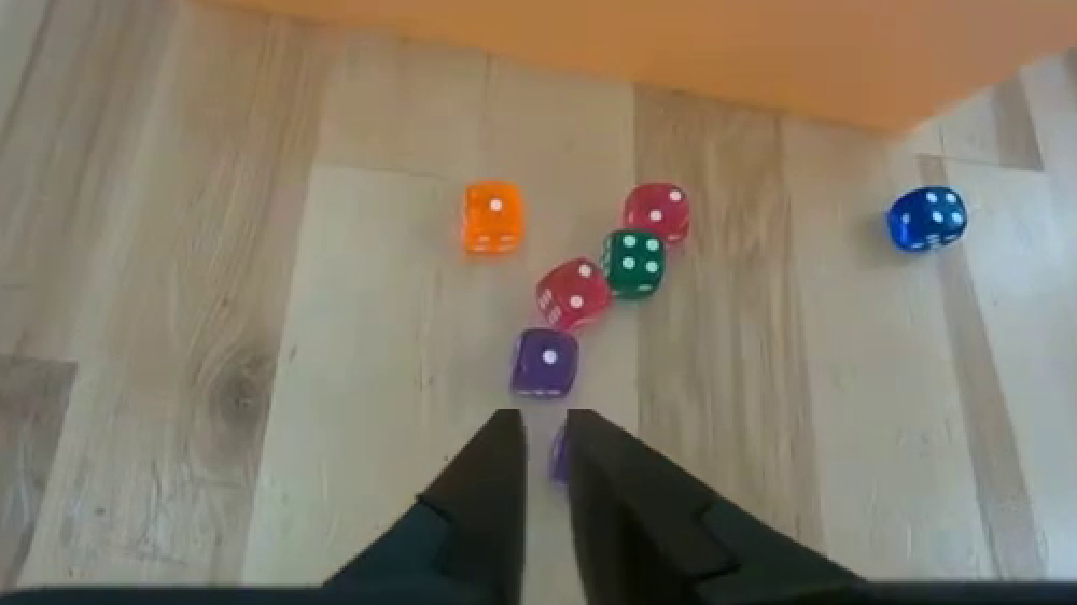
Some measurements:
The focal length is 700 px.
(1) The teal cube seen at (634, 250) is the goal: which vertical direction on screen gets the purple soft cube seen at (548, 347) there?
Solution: up
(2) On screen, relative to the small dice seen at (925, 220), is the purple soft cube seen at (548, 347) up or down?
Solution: down
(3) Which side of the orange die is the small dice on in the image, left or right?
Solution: right
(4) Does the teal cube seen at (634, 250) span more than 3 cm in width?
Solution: Nope
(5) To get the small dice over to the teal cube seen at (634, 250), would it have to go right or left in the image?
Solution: left
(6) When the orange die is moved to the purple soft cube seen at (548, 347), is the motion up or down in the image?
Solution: down
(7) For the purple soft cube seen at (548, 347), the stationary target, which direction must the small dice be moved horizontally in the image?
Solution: left
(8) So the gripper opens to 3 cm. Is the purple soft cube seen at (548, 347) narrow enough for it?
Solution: Yep
